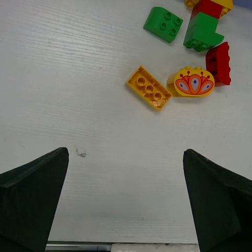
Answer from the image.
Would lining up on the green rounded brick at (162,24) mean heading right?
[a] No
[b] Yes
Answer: b
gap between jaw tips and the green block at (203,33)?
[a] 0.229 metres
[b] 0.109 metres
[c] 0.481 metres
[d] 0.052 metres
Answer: a
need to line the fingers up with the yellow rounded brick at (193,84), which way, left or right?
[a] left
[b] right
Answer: b
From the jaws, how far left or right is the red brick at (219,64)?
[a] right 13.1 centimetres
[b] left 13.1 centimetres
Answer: a
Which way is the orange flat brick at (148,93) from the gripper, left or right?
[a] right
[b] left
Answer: a
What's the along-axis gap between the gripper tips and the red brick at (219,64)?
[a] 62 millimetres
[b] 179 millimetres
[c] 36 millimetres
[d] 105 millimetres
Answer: b
